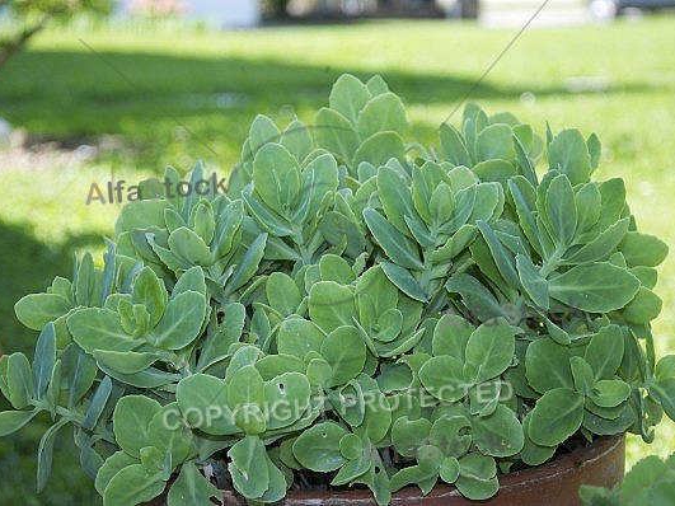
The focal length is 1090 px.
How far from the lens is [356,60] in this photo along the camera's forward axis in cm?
1322

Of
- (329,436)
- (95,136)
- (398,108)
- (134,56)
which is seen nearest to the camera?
(329,436)

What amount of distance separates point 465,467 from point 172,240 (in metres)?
0.38

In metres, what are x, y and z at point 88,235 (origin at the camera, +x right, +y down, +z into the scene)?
(-1.14, -0.08, 5.01)

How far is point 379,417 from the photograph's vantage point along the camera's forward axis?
1.09 meters

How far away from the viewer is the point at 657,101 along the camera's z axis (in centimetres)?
939

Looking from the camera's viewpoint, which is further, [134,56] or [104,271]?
[134,56]

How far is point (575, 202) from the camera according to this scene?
1.11 meters

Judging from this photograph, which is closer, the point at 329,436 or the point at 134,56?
the point at 329,436

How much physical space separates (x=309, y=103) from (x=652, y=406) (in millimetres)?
7683

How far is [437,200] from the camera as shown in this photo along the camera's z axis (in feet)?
3.64

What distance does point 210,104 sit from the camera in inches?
367

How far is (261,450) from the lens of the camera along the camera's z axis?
104 centimetres

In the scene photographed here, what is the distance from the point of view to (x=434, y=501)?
109 centimetres

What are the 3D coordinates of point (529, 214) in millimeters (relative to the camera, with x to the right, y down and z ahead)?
(197, -40, 1122)

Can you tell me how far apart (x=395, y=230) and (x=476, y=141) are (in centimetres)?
27

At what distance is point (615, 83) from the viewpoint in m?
10.8

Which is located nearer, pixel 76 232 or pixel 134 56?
pixel 76 232

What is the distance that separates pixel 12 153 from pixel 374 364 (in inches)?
259

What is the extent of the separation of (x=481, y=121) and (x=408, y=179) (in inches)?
9.2

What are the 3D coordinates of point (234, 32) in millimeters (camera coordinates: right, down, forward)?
(-1963, -4205, 20836)

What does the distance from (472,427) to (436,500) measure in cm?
8

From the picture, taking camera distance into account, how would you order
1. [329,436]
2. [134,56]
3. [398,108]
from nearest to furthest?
[329,436] → [398,108] → [134,56]
